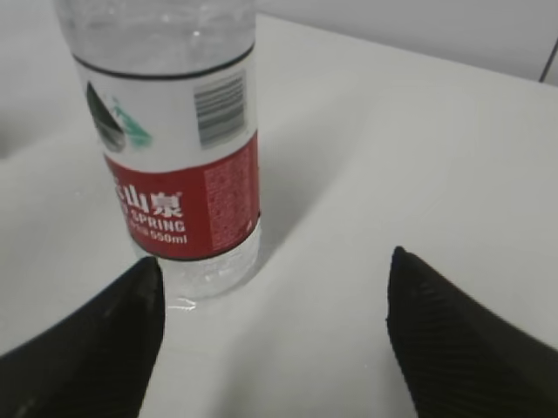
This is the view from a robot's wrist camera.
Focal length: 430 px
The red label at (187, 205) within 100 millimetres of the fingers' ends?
yep
